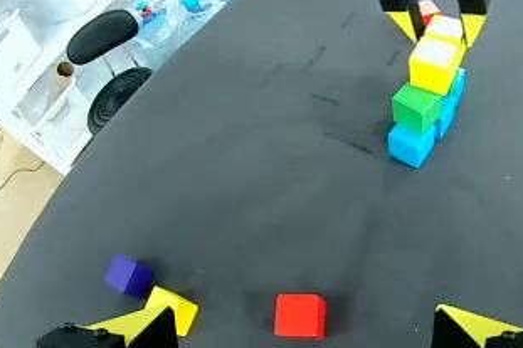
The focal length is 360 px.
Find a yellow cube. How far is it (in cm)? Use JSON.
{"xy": [438, 56], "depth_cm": 23.8}
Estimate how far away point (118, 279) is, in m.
0.279
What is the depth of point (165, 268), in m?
0.308
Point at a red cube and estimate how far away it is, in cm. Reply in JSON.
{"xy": [298, 311], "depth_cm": 23.4}
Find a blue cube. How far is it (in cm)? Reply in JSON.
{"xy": [411, 147], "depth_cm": 27.8}
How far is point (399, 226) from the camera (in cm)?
27.7
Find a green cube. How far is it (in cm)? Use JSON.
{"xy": [414, 106], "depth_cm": 25.8}
